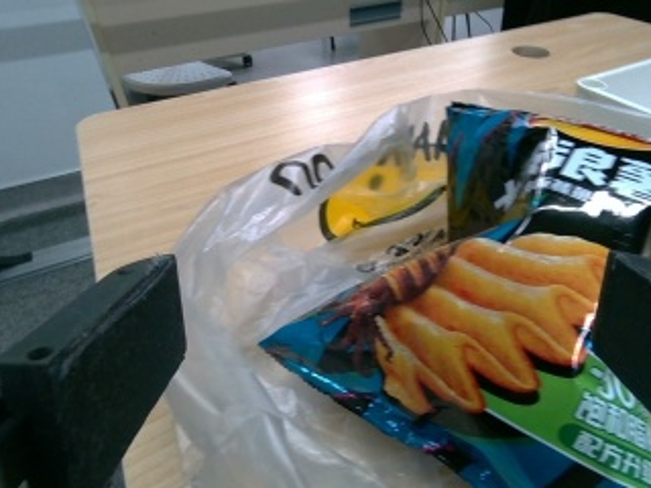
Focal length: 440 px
Which lies at the greater depth: pixel 253,120 or the blue snack packet at 481,336?
Pixel 253,120

Checking: how far is pixel 588,299 from my camera right now?
About 13.4 cm

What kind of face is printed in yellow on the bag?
Smiley

Give me the depth of pixel 491,151.
About 19.9 cm

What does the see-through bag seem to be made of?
It seems to be made of thin, clear plastic.

Say how far the blue snack packet at 481,336 is from pixel 588,299.
About 3.5 cm

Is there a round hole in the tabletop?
Yes, there is a round hole near the far edge of the tabletop.

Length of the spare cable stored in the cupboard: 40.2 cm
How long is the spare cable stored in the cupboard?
40.2 cm

